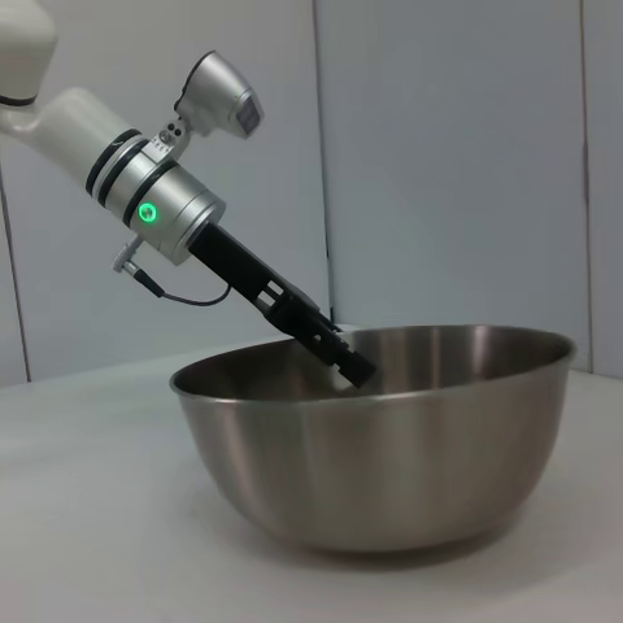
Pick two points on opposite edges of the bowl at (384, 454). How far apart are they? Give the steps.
Physical span ≈ 17.8 cm
Opposite edges: (199, 451), (557, 429)
Span in the image = √((557 - 199)² + (451 - 429)²) = 359 px
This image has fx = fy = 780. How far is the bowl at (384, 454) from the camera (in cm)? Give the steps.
Depth = focal length × physical span / span in the image = 780 × 17.8 / 359 = 38.7 cm
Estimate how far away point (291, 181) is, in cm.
96.4
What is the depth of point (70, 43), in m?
0.828
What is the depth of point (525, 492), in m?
0.392
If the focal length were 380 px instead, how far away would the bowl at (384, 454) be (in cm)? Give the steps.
Depth = focal length × physical span / span in the image = 380 × 17.8 / 359 = 18.8 cm
